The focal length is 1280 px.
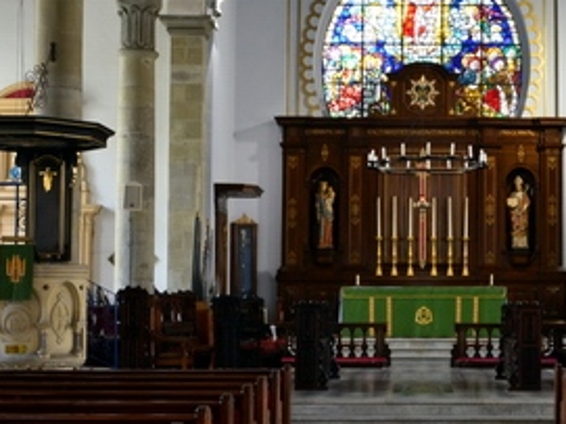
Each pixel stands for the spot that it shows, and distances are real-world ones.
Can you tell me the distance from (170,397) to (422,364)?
30.4 feet

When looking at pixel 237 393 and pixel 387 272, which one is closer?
pixel 237 393

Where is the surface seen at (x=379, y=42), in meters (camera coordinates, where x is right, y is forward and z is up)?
(1.74, 23.07, 3.06)

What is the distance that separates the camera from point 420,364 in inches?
637

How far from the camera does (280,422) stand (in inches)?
385

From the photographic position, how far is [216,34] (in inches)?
790

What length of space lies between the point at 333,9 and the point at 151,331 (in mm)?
10393

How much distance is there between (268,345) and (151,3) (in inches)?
182

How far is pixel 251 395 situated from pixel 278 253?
14240mm

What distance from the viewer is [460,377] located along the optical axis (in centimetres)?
1671

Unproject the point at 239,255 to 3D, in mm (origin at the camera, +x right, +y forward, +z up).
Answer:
(-718, 21492, -730)

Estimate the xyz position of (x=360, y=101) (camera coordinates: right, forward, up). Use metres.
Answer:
(1.39, 22.89, 1.99)

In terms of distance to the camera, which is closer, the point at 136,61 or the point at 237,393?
the point at 237,393

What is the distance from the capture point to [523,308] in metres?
14.7

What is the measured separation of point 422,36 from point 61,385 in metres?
16.2

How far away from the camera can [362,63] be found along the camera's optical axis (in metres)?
23.0

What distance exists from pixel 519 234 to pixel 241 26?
6128 millimetres

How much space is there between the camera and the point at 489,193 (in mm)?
21871

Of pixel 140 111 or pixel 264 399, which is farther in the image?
pixel 140 111

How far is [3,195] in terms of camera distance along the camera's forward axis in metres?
21.0

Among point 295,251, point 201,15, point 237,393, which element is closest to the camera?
point 237,393

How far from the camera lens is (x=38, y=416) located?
227 inches

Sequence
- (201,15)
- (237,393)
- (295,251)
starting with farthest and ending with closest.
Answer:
(295,251) > (201,15) > (237,393)
